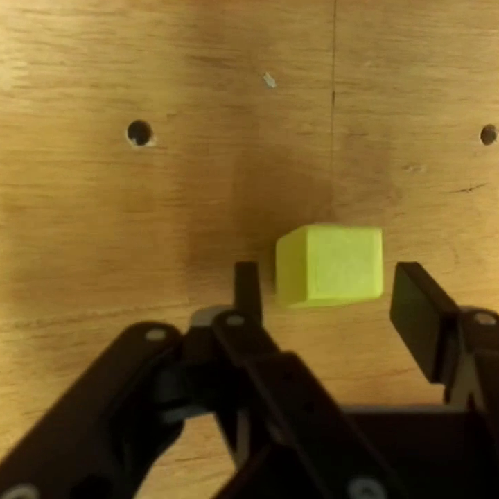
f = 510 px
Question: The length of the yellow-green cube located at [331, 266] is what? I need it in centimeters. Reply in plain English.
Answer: In the real world, the longest dimension of the yellow-green cube located at [331, 266] is about 4.3 centimeters.

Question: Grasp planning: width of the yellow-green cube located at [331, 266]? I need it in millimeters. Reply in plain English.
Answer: The width across the yellow-green cube located at [331, 266] works out to 31 millimeters.

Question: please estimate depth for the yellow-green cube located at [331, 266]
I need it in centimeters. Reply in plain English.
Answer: The distance from the camera to the yellow-green cube located at [331, 266] is 18.8 centimeters.

